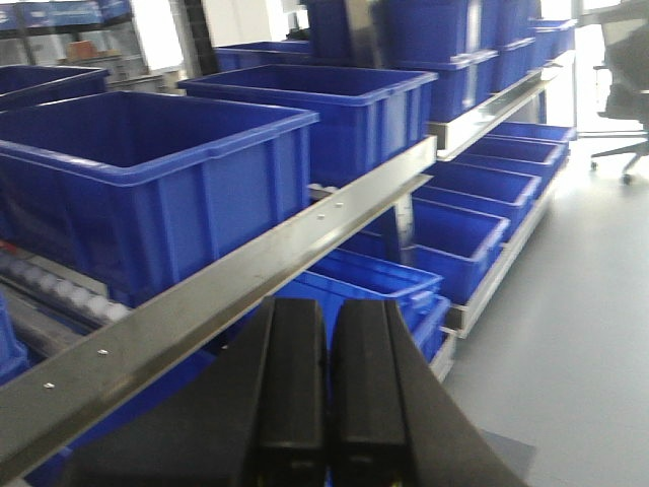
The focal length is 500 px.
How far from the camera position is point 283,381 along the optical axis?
90mm

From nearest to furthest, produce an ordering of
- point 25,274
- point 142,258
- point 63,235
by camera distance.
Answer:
point 142,258, point 63,235, point 25,274

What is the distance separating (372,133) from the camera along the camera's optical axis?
948 mm

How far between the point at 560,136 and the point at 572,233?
0.581 metres

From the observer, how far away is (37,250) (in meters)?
0.757

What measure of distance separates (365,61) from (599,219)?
5.790 feet

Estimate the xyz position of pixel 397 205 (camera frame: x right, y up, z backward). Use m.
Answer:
(0.220, 0.046, -1.328)

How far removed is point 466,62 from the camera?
4.191ft

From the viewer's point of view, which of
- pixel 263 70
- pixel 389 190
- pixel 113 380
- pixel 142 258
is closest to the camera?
pixel 113 380

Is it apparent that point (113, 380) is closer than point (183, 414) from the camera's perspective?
No

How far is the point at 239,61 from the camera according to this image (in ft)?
5.212

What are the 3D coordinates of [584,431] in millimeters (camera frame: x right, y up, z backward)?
(672, -519, -1256)

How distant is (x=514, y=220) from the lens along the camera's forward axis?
1795 mm

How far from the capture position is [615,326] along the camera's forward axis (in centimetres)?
163.9

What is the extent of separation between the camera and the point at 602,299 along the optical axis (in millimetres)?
1787

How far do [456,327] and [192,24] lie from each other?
1.229 m

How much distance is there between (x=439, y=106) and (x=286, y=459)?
4.358ft

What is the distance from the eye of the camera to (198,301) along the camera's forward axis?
2.043 ft

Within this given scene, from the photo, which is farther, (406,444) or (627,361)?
(627,361)

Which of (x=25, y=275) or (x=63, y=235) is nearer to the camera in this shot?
(x=63, y=235)

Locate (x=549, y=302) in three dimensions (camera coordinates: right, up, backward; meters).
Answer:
(0.849, -0.289, -1.827)

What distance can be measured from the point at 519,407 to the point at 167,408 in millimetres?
1491

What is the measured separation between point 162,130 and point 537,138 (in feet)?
7.480
